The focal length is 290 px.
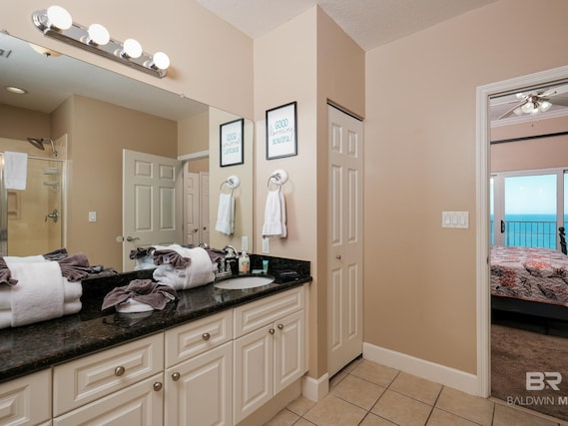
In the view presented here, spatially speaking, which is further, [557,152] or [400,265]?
[557,152]

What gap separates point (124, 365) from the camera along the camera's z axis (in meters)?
1.09

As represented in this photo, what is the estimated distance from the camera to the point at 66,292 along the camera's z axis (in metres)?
1.18

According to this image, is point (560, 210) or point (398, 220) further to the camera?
point (560, 210)

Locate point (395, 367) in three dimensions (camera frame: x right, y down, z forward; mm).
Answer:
(917, 1267, 2335)

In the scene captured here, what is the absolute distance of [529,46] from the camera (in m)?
1.80

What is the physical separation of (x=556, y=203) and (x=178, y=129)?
5990 millimetres

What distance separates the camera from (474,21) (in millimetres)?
1985

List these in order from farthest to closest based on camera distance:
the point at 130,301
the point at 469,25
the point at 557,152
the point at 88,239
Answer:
the point at 557,152 → the point at 469,25 → the point at 88,239 → the point at 130,301

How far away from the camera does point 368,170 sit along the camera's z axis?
2479 millimetres

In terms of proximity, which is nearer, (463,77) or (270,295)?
(270,295)

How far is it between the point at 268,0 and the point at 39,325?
2.16 metres

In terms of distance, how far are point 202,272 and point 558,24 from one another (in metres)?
2.61

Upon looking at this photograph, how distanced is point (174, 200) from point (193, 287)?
0.61m

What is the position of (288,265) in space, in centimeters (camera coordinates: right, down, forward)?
(4, 38, 208)

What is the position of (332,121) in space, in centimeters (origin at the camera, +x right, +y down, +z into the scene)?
(36, -68, 212)

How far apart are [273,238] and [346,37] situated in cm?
168

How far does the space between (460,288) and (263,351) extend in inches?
58.1

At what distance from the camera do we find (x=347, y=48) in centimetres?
226

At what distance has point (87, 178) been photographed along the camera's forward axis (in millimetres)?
1541

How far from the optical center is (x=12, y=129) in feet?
4.35

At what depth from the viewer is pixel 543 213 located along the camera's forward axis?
16.3ft

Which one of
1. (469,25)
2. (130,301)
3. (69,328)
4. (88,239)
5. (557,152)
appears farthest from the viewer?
(557,152)
